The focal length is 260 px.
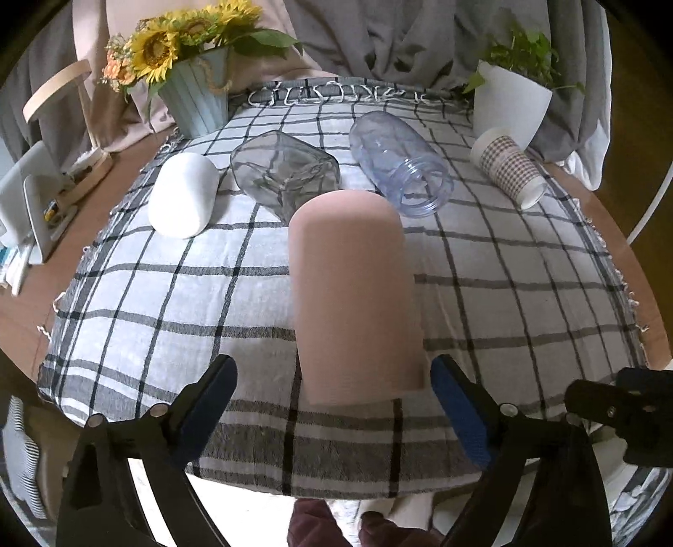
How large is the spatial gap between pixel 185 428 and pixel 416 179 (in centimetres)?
21.3

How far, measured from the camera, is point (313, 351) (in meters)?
0.110

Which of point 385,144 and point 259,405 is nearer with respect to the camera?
point 259,405

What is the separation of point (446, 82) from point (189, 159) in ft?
1.755

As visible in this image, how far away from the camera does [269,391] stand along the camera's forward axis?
0.478 feet

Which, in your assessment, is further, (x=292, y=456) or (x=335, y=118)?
(x=335, y=118)

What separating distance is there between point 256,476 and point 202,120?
0.504 metres

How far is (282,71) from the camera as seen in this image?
0.406 m

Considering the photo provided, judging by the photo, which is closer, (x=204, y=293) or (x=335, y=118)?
(x=204, y=293)

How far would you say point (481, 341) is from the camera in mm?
160

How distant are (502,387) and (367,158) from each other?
225 millimetres

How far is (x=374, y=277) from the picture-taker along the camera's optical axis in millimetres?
115

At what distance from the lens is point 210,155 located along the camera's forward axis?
0.316 metres

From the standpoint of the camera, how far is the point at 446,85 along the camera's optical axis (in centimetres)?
39.5

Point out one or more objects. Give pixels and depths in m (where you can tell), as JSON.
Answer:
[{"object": "white plant pot", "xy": [511, 101], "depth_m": 0.249}, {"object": "sunflower vase", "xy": [196, 105], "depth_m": 0.316}, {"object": "pink cup", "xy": [353, 294], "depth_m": 0.111}, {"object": "square clear glass", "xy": [286, 172]}, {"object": "clear plastic jar", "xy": [400, 164]}, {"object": "white cup", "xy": [183, 200], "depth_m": 0.186}]

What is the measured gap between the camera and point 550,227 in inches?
9.02

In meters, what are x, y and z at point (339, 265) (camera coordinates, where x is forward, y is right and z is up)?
(0.117, 0.003, 0.009)

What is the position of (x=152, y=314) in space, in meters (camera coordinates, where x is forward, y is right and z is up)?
(0.174, -0.149, -0.024)
